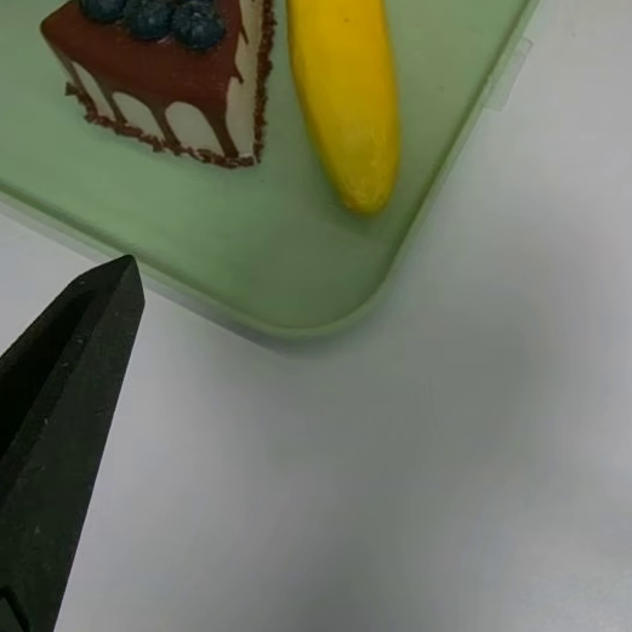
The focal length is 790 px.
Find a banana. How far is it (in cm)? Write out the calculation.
Position in the image: (342, 46)
Edges: (289, 43), (390, 43)
Span in the image = 390 − 289 = 101 px
Physical span ≈ 3.3 cm
Depth = focal length × physical span ÷ span in the image = 790 × 3.3 ÷ 101 = 25.8 cm
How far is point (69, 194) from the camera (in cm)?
28.3
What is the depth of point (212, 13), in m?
0.24
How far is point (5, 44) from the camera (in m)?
0.30
